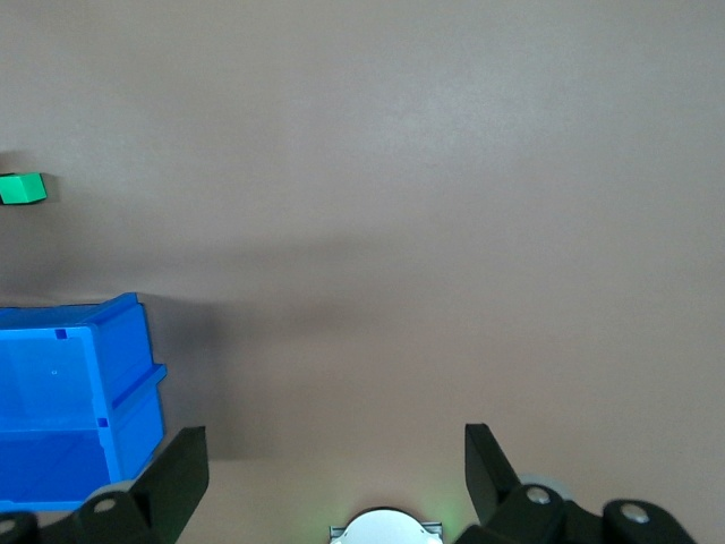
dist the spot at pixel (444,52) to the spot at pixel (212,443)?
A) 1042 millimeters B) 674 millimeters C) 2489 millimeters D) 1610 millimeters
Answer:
B) 674 millimeters
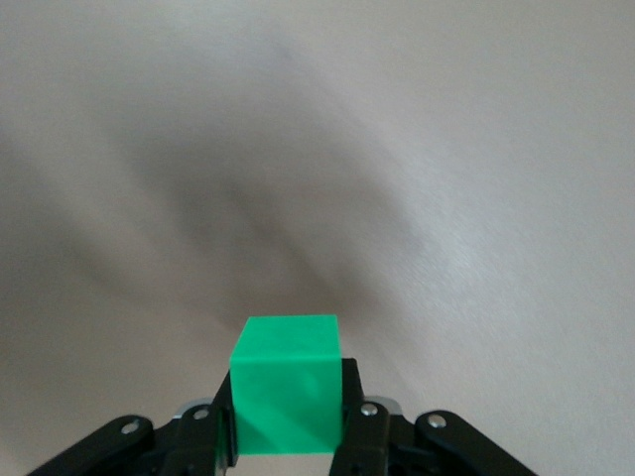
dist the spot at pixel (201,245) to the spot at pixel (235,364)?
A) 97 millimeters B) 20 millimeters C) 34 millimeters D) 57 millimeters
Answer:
A) 97 millimeters
